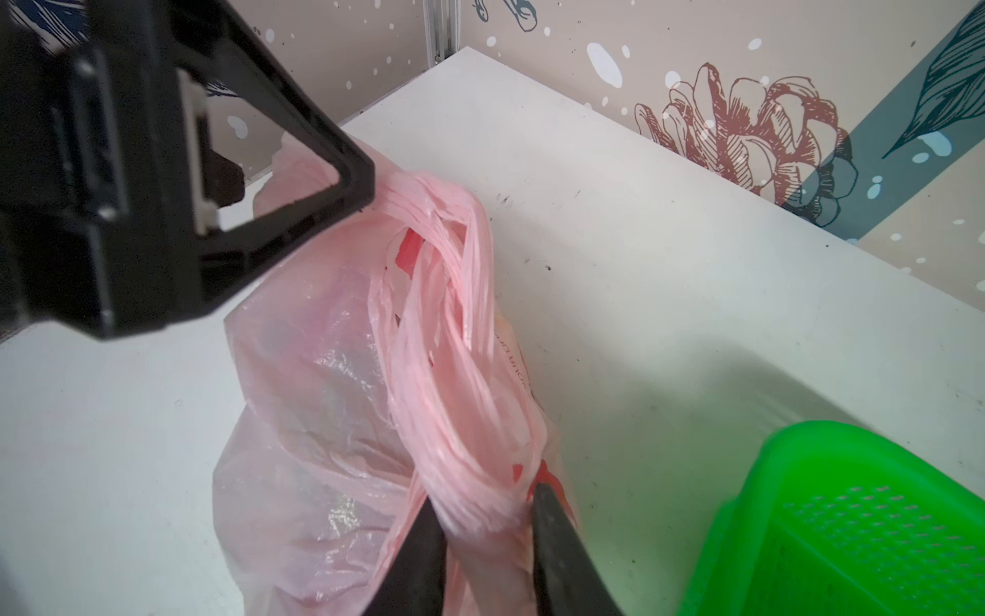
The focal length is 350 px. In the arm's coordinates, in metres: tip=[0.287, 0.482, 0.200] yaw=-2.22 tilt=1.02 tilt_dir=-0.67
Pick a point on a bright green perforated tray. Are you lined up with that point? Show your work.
Bright green perforated tray: pixel (853, 533)
Spot straight below the gripper: (482, 521)
Error right in the picture ≈ 0.248 m
Error up in the picture ≈ -0.005 m
Picture right, in the arm's axes = (cos(yaw), sin(yaw)) = (cos(-2.22), sin(-2.22)) = (-0.605, -0.797)
Picture up, in the arm's axes = (-sin(yaw), cos(yaw)) = (0.797, -0.605)
Move = error right · picture right + error up · picture up = 0.248 · (-0.605, -0.797) + (-0.005) · (0.797, -0.605) = (-0.154, -0.195) m
New position = tip + move = (0.287, 0.482) + (-0.154, -0.195) = (0.133, 0.287) m
Length of the move = √((-0.154)² + (-0.195)²) = 0.248 m
Lined up (within 0.02 m)? 0.248 ≥ 0.02, so no
